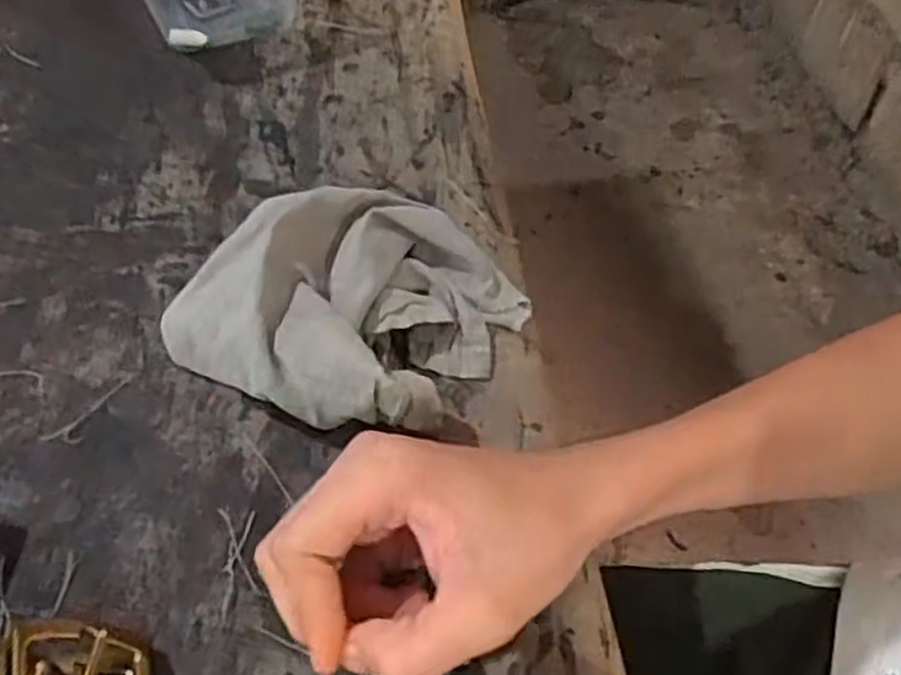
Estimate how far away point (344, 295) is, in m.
0.346
